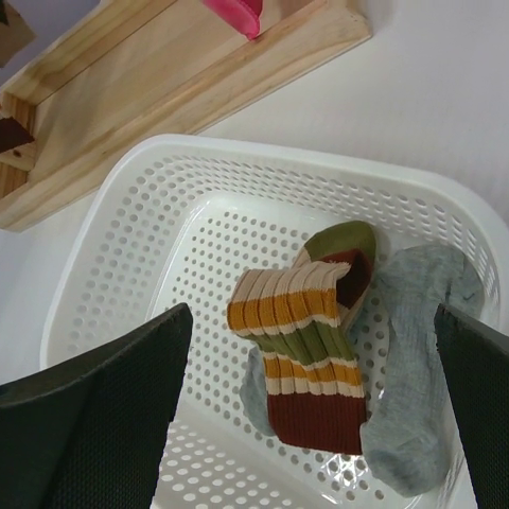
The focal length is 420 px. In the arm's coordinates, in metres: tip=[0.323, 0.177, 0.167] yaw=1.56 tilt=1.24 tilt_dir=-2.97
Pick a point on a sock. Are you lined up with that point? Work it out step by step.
Sock: at (402, 442)
Where the gripper would land, going straight down: (414, 347)
Gap right in the image ~ -0.010 m
Gap up in the image ~ -0.054 m
Image right, in the arm's axes = (cos(yaw), sin(yaw)) = (cos(1.56), sin(1.56)) = (0.011, 1.000)
Image up, in the arm's axes = (-sin(yaw), cos(yaw)) = (-1.000, 0.011)
Move = gap right * image right + gap up * image up = -0.010 * (0.011, 1.000) + (-0.054) * (-1.000, 0.011) = (0.054, -0.011) m
Target = tip + move = (0.323, 0.177) + (0.054, -0.011) = (0.377, 0.166) m
Length of the move = sqrt(0.054**2 + (-0.011)**2) = 0.055 m
Lined up (within 0.02 m)? 0.055 >= 0.02, so no
